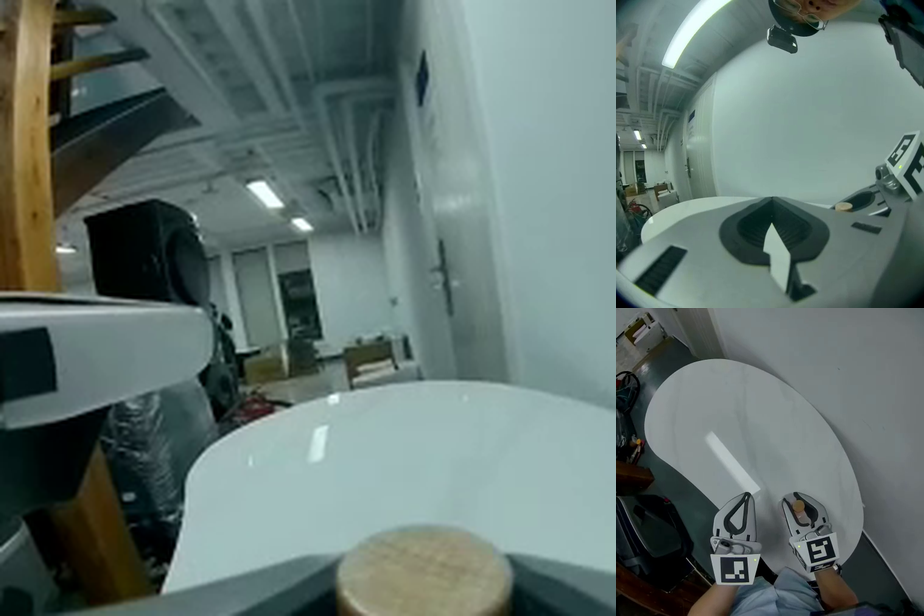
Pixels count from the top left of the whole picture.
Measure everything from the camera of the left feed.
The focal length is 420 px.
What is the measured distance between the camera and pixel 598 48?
1.061ft

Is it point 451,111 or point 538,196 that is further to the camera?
point 451,111

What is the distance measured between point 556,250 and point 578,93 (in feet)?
0.697

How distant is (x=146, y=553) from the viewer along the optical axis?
1.128m

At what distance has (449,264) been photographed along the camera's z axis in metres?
1.249

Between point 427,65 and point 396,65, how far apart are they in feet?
1.948

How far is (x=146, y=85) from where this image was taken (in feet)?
6.894

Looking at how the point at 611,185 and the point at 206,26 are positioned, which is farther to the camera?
the point at 206,26

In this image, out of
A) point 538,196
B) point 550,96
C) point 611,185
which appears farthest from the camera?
point 538,196

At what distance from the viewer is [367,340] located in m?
3.337

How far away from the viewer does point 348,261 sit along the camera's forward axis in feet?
10.889

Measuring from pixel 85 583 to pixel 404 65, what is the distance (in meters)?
1.740

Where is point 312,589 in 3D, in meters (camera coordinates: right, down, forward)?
(-0.002, 0.060, 0.080)

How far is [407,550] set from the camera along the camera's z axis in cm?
8.5

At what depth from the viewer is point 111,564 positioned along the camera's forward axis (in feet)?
2.533

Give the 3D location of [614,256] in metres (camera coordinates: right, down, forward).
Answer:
(0.316, -0.062, 0.367)

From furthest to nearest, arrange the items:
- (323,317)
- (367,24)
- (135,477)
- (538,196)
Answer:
(323,317) > (367,24) > (135,477) > (538,196)

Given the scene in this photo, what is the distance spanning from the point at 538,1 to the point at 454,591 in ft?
1.982

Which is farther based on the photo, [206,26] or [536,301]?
[206,26]

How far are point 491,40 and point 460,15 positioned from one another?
0.174m

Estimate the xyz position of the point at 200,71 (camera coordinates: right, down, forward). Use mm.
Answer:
(-451, -915, 1609)

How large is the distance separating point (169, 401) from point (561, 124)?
1.159 metres

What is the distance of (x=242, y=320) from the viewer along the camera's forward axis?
357.8 cm
